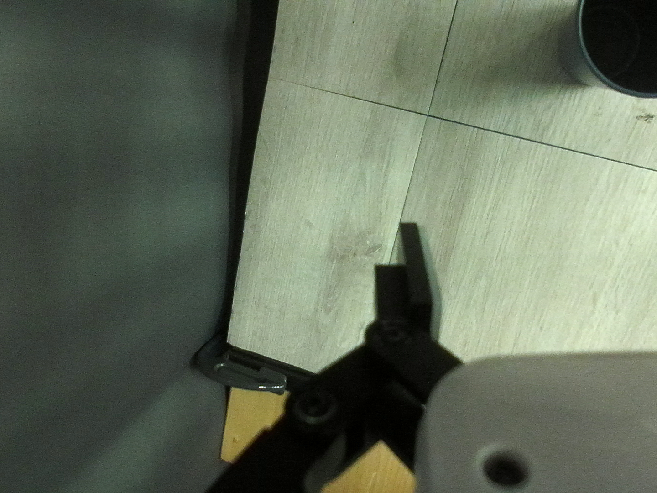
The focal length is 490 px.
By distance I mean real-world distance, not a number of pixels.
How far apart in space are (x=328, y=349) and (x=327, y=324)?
30 mm

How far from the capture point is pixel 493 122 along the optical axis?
0.423 metres

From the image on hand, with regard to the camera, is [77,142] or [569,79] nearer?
[77,142]

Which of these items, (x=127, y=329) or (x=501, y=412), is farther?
(x=127, y=329)

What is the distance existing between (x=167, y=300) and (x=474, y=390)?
42.7cm

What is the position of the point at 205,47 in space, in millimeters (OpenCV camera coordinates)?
(-107, -175, 441)

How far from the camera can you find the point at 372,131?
17.91 inches

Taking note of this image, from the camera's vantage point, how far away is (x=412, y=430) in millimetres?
107

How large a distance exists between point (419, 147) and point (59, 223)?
292 mm

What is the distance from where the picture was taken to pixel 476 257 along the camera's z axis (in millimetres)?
457

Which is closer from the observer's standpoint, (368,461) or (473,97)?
(473,97)

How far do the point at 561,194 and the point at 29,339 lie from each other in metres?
0.425

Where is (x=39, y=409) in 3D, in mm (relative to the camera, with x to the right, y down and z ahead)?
(-202, 114, 361)

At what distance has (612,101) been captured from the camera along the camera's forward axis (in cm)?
39.1

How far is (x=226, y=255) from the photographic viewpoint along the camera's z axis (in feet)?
1.752

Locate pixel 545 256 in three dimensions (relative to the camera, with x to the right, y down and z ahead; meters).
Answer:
(0.199, 0.009, 0.439)

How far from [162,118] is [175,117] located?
0.60 inches

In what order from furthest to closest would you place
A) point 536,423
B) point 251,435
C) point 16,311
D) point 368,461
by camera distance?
1. point 251,435
2. point 368,461
3. point 16,311
4. point 536,423

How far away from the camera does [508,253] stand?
0.447 metres

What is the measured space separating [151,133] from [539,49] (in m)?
0.325

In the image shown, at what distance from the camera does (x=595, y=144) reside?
1.322ft

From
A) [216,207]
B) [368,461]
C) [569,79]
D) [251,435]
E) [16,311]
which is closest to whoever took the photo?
[16,311]

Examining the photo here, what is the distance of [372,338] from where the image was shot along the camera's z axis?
0.104 m
